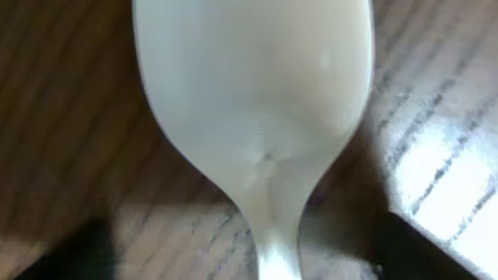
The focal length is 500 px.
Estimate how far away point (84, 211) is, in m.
0.095
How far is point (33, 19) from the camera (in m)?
0.083
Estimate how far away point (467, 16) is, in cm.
8.2
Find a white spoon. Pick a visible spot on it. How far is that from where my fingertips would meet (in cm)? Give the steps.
Where the fingertips would meet: pixel (235, 256), depth ≈ 9.5 cm
White spoon: pixel (252, 6), depth ≈ 8.0 cm
Ahead = object depth − fingertip depth = 8.0 − 9.5 = -1.5 cm
Right of the fingertips ≈ 0.3 cm
Down from the fingertips ≈ -4.5 cm
Distance = √(ahead² + right² + down²) = √((-1.5)² + 0.3² + (-4.5)²) = 4.8 cm
